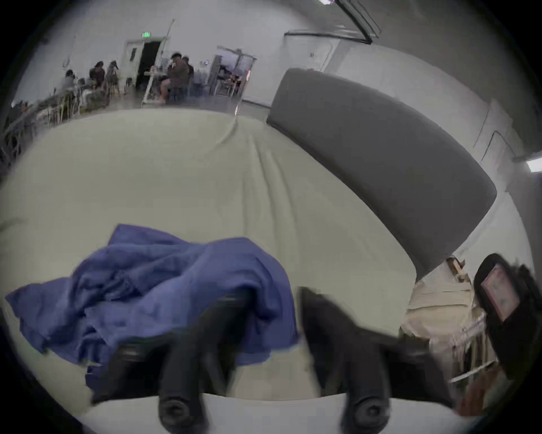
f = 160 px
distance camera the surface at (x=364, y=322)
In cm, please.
24.6 cm.
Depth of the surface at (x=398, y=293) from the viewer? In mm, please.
335 mm.
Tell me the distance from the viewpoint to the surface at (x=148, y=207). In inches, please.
10.1 in.
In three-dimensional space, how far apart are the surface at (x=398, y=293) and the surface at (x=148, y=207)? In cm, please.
66.0 cm.
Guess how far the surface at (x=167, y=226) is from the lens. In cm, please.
24.9 cm.
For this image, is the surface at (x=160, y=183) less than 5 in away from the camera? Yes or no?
No.
